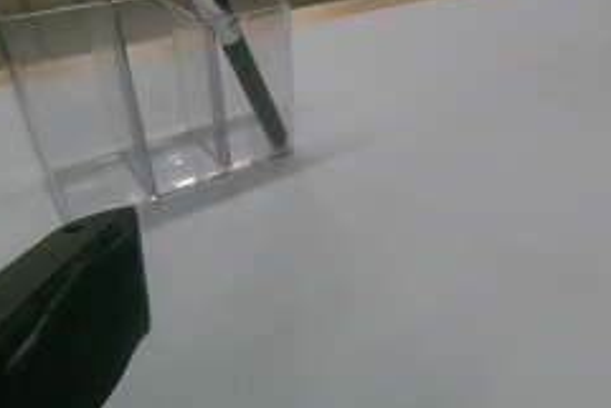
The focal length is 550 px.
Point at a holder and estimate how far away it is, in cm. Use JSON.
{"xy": [140, 120], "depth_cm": 24.9}
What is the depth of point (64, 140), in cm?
23.4
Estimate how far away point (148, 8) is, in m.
0.227
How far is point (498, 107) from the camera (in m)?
0.370
